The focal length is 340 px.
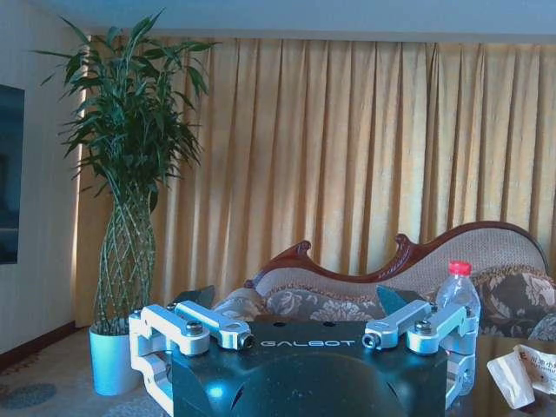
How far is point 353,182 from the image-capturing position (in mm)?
2536

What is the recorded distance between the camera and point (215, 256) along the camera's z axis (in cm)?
265.8

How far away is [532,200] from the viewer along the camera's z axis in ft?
8.068

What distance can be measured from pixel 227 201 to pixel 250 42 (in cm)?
122.4

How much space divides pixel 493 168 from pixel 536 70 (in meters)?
0.757

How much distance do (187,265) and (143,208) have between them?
30.32 inches

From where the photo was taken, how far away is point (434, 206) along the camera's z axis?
2512mm

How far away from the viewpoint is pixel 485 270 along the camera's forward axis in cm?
172.3

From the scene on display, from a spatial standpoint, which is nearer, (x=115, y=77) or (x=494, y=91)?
(x=115, y=77)

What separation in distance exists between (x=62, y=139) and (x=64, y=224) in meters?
0.628

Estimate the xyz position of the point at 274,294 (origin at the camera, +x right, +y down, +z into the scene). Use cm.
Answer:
(-2.9, 42.6, 179.5)

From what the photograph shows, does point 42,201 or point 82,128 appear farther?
point 42,201

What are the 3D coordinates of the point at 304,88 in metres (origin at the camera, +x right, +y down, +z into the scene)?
(0.187, -0.938, 2.571)

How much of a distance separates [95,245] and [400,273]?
2.246m

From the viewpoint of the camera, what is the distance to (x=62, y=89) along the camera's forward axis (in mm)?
2435

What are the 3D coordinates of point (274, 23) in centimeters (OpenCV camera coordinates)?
(-3.1, -126.3, 226.6)

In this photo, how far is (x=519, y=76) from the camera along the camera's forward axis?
2463 millimetres

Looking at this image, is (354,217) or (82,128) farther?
(354,217)

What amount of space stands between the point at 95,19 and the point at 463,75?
8.664 feet

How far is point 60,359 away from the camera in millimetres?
2261

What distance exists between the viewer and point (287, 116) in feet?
8.481
